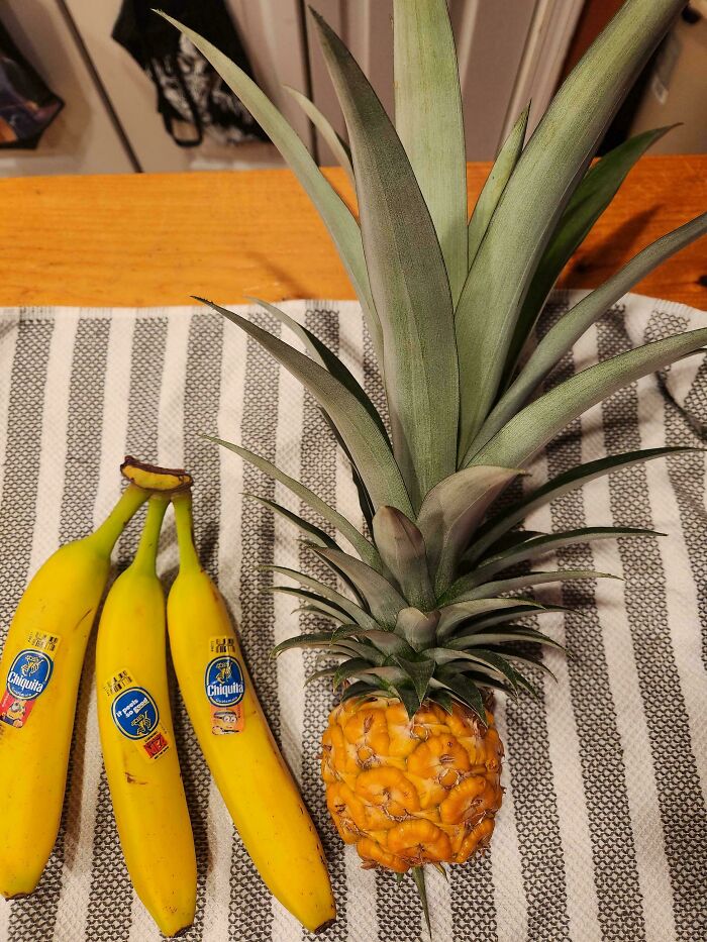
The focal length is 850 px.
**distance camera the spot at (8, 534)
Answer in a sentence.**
The camera is separated from the spot at (8, 534) by 44.1 cm.

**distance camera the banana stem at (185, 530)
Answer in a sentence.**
The camera is separated from the banana stem at (185, 530) by 41.0 cm.

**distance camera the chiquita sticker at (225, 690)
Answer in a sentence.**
The camera is separated from the chiquita sticker at (225, 690) by 38.1 cm.

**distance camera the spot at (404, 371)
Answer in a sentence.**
The camera is separated from the spot at (404, 371) by 28.3 cm.

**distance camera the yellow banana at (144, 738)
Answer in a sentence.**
The camera is separated from the yellow banana at (144, 738) by 37.4 cm.

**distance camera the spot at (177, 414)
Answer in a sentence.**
The camera is separated from the spot at (177, 414) by 46.0 cm.

